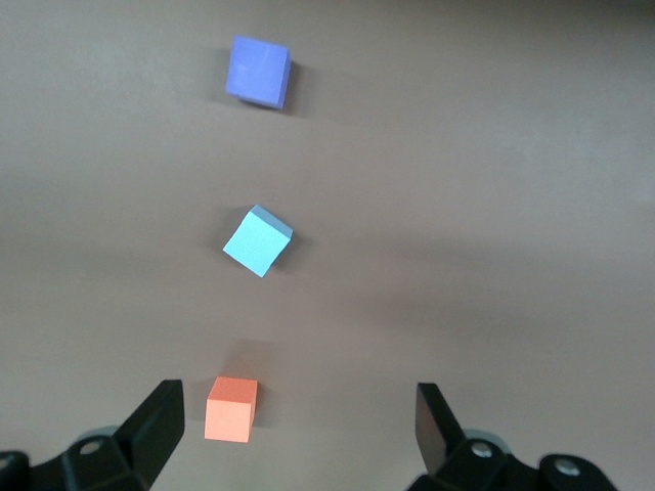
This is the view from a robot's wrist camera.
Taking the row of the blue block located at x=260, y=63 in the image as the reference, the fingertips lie below it.
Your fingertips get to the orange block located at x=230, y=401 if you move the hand 12.2 cm left, 19.5 cm down and 35.8 cm forward.
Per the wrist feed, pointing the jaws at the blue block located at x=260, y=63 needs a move up.
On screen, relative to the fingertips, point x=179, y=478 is lower.
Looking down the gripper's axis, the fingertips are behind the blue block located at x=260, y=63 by 30.1 cm.
